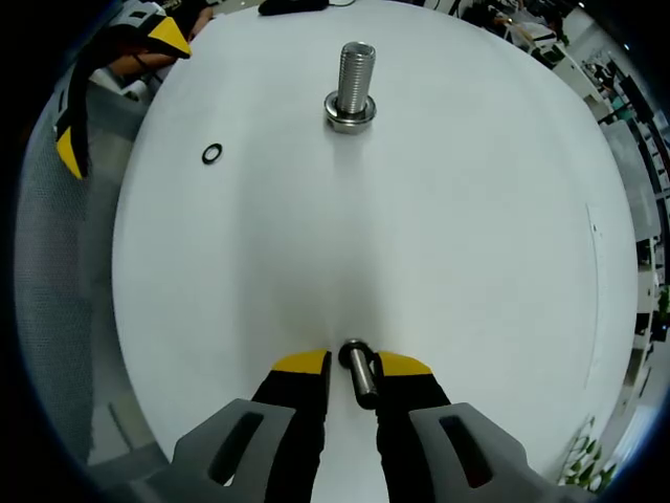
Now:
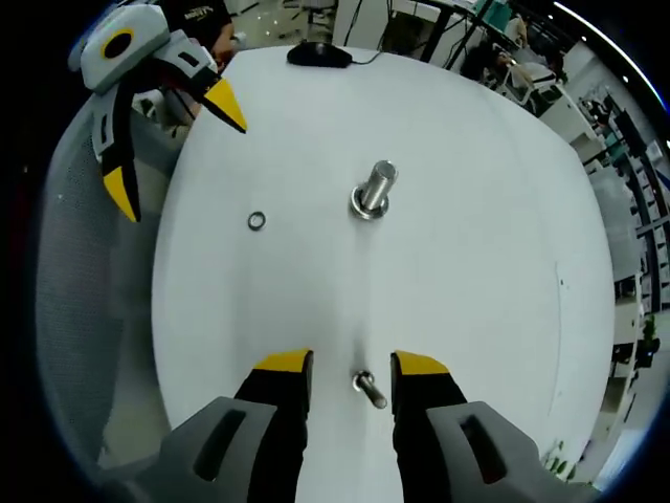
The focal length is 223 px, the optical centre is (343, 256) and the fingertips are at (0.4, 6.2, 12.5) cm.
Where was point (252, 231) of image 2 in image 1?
[208, 165]
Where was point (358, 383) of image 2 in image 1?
[344, 358]
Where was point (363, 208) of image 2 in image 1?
[342, 113]
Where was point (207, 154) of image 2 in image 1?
[170, 106]
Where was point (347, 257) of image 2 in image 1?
[324, 178]
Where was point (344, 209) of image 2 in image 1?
[319, 123]
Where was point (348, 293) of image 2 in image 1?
[329, 227]
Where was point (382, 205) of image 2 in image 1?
[366, 109]
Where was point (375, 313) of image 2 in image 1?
[371, 254]
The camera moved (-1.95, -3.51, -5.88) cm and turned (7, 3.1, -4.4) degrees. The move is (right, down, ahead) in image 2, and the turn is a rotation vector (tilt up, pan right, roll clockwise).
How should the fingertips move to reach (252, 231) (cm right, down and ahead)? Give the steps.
In image 1: (208, 165)
Lens distortion: too large to triangulate
Estimated depth ≈ 19.5 cm
Right of the camera ≈ -8.4 cm
Down from the camera ≈ -2.4 cm
Offset = (right, down, depth) - fingertips = (-8.4, -2.4, 19.5) - (0.4, 6.2, 12.5) = (-8.8, -8.6, 7.0) cm
Between the fingers? no
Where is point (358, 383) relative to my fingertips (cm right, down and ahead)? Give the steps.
In image 1: (344, 358)
Lens distortion: too large to triangulate
Estimated depth ≈ 17.1 cm
Right of the camera ≈ 1.3 cm
Down from the camera ≈ 11.0 cm
Offset = (right, down, depth) - fingertips = (1.3, 11.0, 17.1) - (0.4, 6.2, 12.5) = (0.9, 4.8, 4.6) cm
Between the fingers? no
